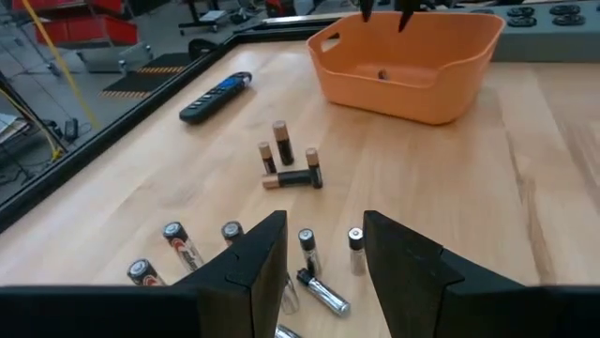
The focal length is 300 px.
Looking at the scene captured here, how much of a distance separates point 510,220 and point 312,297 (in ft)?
0.547

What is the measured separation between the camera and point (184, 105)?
1.634ft

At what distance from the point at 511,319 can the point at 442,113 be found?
12.62 inches

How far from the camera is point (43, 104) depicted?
3078 millimetres

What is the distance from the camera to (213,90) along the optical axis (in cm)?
47.2

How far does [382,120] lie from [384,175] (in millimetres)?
98

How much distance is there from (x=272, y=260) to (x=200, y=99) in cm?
42.5

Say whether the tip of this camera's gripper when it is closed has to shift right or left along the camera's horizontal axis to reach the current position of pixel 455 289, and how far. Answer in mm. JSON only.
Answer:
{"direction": "right", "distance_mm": 19}

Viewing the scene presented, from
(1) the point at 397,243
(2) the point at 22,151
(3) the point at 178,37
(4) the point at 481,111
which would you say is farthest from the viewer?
(3) the point at 178,37

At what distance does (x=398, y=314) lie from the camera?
0.079 meters

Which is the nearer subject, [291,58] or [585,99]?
[585,99]

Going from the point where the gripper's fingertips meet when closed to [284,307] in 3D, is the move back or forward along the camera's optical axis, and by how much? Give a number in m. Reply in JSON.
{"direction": "forward", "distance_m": 0.101}

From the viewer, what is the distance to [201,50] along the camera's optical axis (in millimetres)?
656

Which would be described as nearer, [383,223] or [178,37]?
[383,223]

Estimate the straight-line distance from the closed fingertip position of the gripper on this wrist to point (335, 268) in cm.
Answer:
13.6

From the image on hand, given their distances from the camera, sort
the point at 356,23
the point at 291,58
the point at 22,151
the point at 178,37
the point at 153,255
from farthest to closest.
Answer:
the point at 178,37 > the point at 22,151 > the point at 291,58 > the point at 356,23 > the point at 153,255

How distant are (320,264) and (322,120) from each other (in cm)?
20.8

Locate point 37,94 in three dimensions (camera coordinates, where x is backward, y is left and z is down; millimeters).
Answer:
(-3266, 2873, -848)

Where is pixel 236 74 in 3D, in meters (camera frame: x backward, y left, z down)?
(-0.501, 0.108, -0.161)

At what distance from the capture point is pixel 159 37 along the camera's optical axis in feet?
14.442

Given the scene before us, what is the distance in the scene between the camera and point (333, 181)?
12.01 inches

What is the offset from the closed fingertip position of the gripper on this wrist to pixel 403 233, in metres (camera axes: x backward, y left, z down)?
(0.024, -0.018, -0.002)

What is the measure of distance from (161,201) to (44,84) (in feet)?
14.216

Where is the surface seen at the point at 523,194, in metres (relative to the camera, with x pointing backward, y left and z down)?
(-0.254, -0.187, 0.019)

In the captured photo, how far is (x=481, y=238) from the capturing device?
23.1 centimetres

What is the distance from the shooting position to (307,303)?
21.6cm
